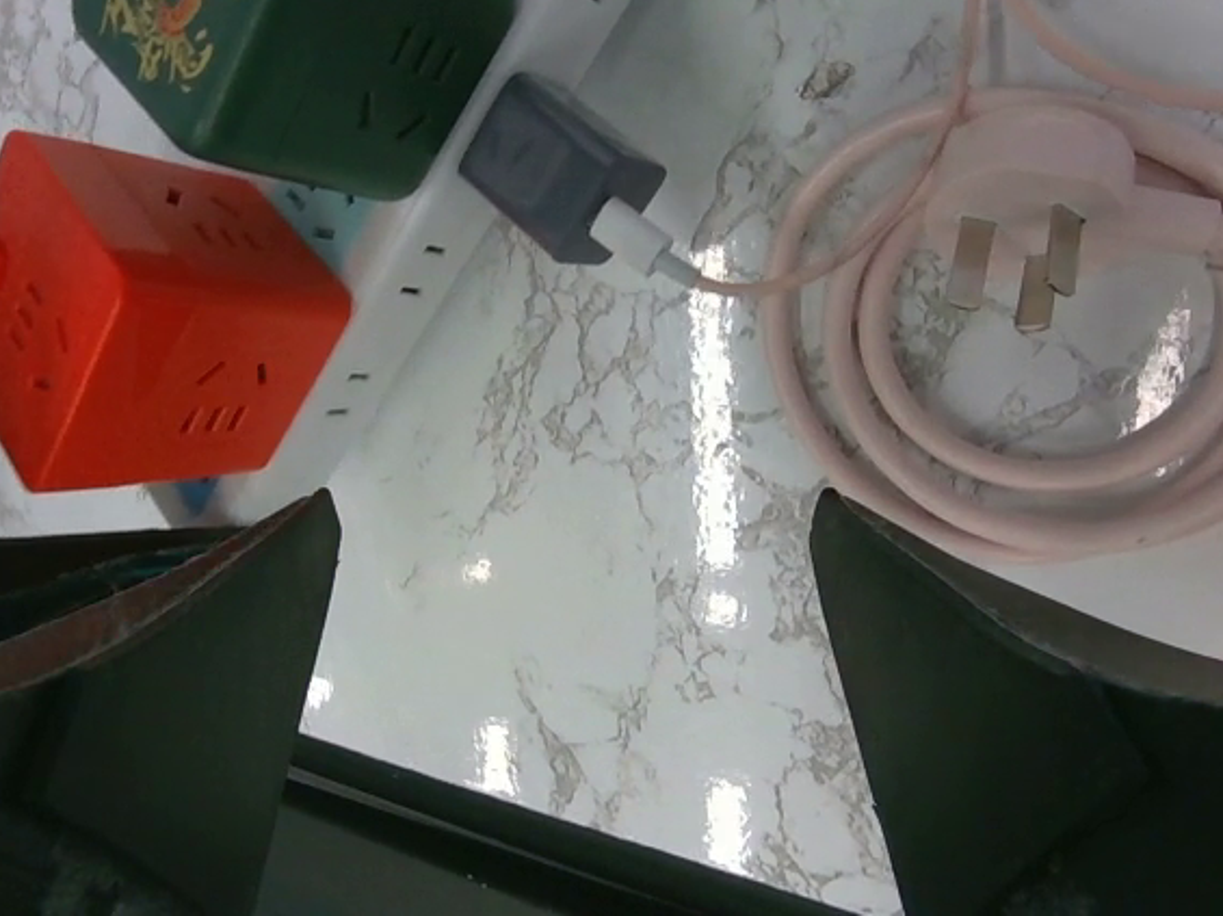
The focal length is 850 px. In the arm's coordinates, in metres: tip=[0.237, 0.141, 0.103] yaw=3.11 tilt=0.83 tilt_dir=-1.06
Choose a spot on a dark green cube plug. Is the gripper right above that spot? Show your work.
Dark green cube plug: pixel (306, 33)
Going straight down, the gripper lands at: (744, 421)
Error right in the image ≈ -0.045 m
Error up in the image ≈ 0.083 m
Image right, in the arm's axes = (cos(yaw), sin(yaw)) = (cos(3.11), sin(3.11)) = (-1.000, 0.032)
Image up, in the arm's axes = (-sin(yaw), cos(yaw)) = (-0.032, -1.000)
Move = error right × image right + error up × image up = -0.045 × (-1.000, 0.032) + 0.083 × (-0.032, -1.000) = (0.042, -0.084) m
Target = tip + move = (0.237, 0.141) + (0.042, -0.084) = (0.279, 0.057) m
Distance to move = √(0.042² + (-0.084)²) = 0.094 m
Lined up (within 0.02 m)? 0.094 ≥ 0.02, so no
